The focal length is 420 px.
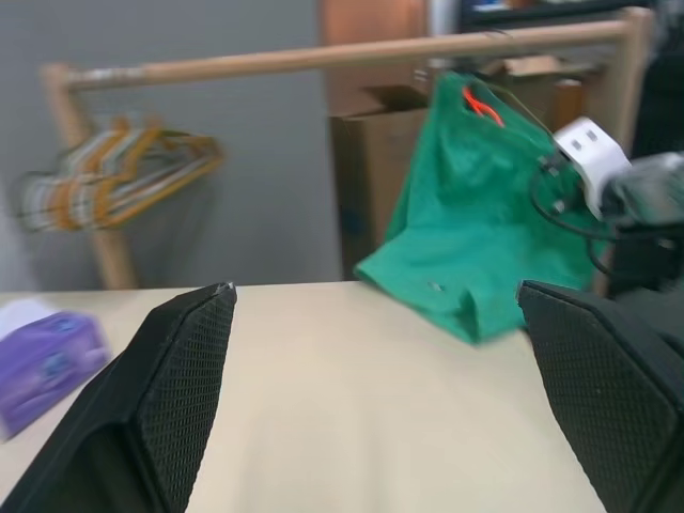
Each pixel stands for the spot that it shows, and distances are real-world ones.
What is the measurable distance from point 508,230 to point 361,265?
198 millimetres

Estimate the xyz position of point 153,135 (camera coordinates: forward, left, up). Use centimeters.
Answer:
(55.0, 24.8, 16.4)

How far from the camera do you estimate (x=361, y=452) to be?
0.316 metres

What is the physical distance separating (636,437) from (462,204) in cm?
52.3

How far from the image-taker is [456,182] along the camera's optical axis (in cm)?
54.5

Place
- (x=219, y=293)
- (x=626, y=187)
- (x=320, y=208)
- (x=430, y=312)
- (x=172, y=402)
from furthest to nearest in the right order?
(x=320, y=208) > (x=430, y=312) > (x=626, y=187) > (x=219, y=293) > (x=172, y=402)

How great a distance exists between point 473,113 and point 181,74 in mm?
369

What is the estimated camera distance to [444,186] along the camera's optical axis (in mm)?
560

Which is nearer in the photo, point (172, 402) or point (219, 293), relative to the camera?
point (172, 402)

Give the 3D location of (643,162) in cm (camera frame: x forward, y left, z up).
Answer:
(38.8, -28.3, 9.0)

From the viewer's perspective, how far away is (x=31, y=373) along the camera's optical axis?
1.183 feet

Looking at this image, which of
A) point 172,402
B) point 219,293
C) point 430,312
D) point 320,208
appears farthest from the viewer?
point 320,208

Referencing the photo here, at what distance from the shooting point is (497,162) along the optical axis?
52.4 cm

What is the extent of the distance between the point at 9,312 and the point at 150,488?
1.538 feet

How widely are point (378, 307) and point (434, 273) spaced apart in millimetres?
89

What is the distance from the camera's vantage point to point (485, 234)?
55.6cm

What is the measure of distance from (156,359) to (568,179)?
1.577ft

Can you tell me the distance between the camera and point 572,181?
0.446 meters

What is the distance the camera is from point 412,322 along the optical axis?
478 mm

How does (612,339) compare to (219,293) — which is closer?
(612,339)

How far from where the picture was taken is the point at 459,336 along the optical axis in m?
0.446

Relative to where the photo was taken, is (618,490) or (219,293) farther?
(219,293)

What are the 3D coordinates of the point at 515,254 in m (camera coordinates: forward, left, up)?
(0.535, -0.222, 0.005)
